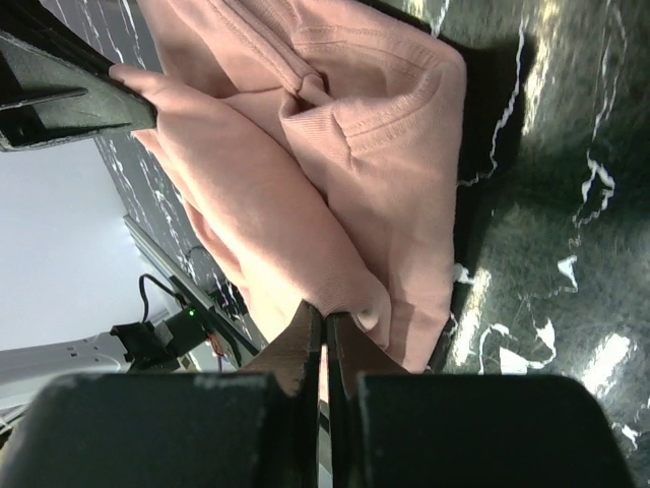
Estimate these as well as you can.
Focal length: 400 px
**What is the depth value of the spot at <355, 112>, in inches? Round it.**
5 in

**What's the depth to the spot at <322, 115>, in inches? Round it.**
6 in

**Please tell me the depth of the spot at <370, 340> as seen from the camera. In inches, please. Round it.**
4 in

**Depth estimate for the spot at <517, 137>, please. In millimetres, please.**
125 mm

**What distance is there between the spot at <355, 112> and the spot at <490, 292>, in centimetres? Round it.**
9 cm

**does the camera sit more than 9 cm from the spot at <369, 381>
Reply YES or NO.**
NO

